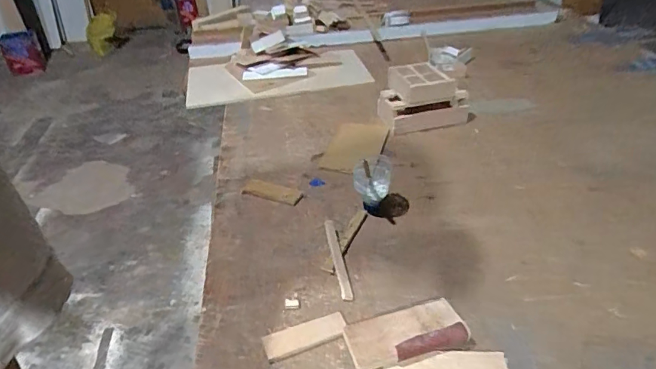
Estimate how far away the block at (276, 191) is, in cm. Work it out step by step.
Edges: (244, 184), (301, 199)
Real span ≈ 11.1 cm
Apparent span = √((301 - 244)² + (199 - 184)²) = 59 px
Focal length ≈ 460 px
Depth = focal length · real span / apparent span = 460 · 11.1 / 59 = 86.5 cm
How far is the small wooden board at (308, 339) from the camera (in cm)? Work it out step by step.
Edges: (264, 351), (345, 322)
Real span ≈ 11.7 cm
Apparent span = √((345 - 264)² + (351 - 322)²) = 86 px
Depth = focal length · real span / apparent span = 460 · 11.7 / 86 = 62.6 cm
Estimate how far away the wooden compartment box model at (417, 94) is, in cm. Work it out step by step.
Edges: (377, 99), (468, 99)
Real span ≈ 20.7 cm
Apparent span = 468 - 377 = 91 px
Depth = focal length · real span / apparent span = 460 · 20.7 / 91 = 104.6 cm
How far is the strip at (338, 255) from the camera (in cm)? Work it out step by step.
Edges: (327, 220), (349, 301)
Real span ≈ 13.5 cm
Apparent span = √((349 - 327)² + (301 - 220)²) = 84 px
Depth = focal length · real span / apparent span = 460 · 13.5 / 84 = 73.9 cm
